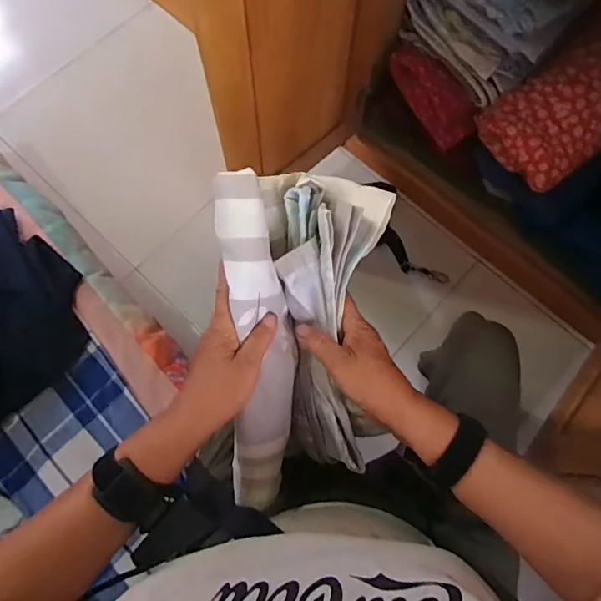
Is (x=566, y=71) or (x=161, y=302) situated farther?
(x=161, y=302)

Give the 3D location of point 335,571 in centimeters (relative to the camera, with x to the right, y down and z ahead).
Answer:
(2.3, 18.2, 32.6)

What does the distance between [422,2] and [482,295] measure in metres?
0.628

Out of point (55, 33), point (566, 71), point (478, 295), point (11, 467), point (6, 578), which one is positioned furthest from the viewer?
point (55, 33)

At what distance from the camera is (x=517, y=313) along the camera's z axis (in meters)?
1.109

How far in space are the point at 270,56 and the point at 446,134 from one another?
0.480m

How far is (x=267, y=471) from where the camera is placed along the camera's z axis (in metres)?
0.433

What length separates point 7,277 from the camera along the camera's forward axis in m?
0.635

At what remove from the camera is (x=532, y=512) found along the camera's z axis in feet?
1.157

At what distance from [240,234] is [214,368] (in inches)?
4.23

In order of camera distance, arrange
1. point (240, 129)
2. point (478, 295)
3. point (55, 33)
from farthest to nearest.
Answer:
point (55, 33)
point (478, 295)
point (240, 129)

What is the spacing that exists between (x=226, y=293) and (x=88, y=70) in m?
1.132

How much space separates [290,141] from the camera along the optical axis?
3.183 feet

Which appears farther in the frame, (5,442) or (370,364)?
(5,442)

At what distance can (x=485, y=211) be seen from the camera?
111.4cm

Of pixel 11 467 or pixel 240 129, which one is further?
pixel 240 129

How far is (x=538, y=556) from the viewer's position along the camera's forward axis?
351 millimetres

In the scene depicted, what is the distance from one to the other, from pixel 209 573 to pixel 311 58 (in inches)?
30.58

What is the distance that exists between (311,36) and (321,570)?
2.475 ft

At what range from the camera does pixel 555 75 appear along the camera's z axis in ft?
3.027

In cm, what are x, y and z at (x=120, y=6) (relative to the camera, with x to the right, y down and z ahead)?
(-63.5, -103.9, 171.5)

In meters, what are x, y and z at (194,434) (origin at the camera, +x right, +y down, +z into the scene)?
(-0.079, 0.100, 0.363)

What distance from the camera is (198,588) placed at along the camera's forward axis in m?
0.321
